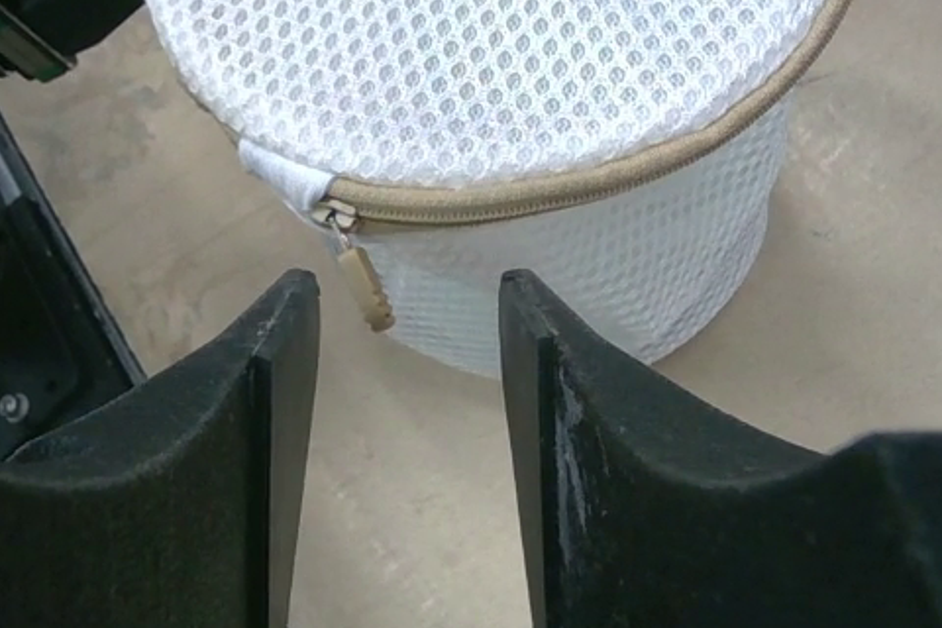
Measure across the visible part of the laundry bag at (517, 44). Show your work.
Real span ~ 12.9 cm
Edge pixels: (163, 44), (825, 44)
Span in the image = 825 - 163 = 662 px
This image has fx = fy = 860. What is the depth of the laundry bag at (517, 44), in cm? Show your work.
Depth = focal length * real span / span in the image = 860 * 12.9 / 662 = 16.8 cm
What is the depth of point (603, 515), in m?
0.067
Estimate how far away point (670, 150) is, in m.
0.155
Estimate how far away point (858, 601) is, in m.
0.036
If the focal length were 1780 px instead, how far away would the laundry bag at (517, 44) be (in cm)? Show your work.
Depth = focal length * real span / span in the image = 1780 * 12.9 / 662 = 34.7 cm
